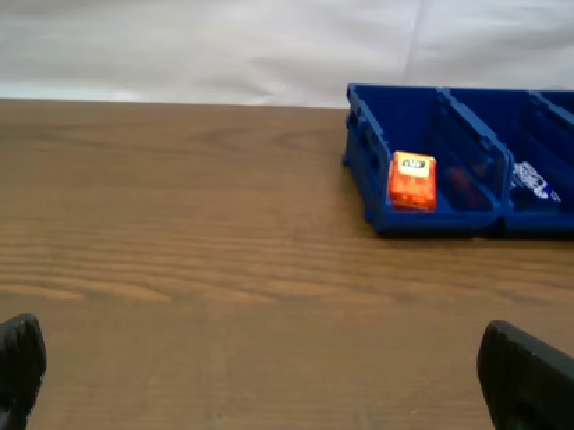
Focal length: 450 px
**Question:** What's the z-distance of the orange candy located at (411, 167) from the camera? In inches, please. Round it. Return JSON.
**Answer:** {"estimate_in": 16}

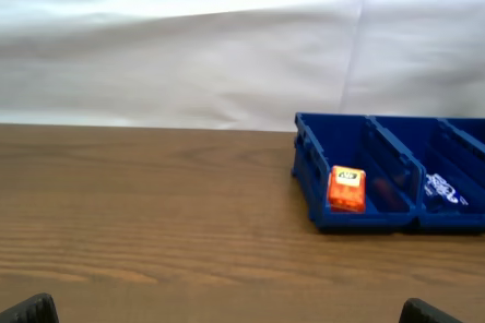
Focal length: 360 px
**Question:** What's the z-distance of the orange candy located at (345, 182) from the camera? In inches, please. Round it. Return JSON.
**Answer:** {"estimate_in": 15}

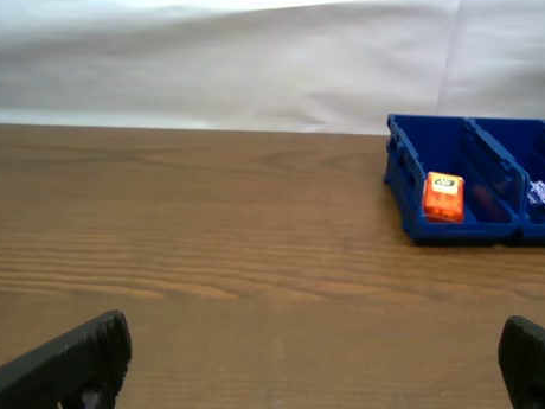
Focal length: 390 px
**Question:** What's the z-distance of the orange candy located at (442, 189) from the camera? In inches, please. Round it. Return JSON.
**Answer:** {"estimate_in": 15}

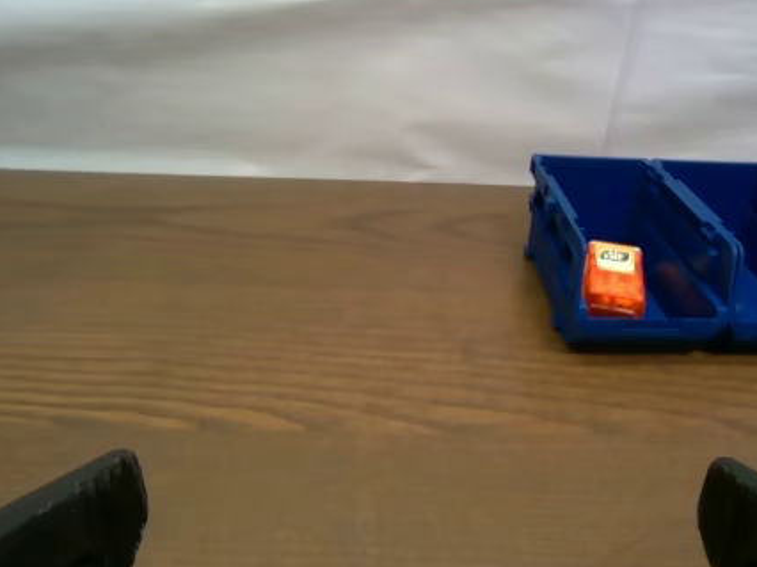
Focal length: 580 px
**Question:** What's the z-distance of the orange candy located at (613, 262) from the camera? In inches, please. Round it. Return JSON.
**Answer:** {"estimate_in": 16}

